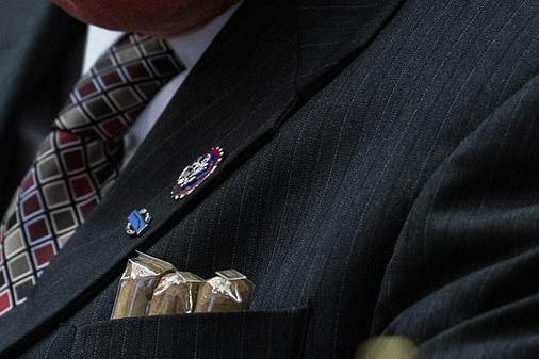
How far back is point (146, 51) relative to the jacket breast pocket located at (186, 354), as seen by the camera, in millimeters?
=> 151 millimetres
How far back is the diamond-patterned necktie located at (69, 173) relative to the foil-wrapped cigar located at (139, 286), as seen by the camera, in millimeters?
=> 115 millimetres
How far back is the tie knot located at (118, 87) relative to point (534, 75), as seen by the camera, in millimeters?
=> 171 millimetres
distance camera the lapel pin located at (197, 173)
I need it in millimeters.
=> 735 millimetres
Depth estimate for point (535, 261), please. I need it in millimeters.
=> 602 millimetres
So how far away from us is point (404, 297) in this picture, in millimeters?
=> 636 millimetres
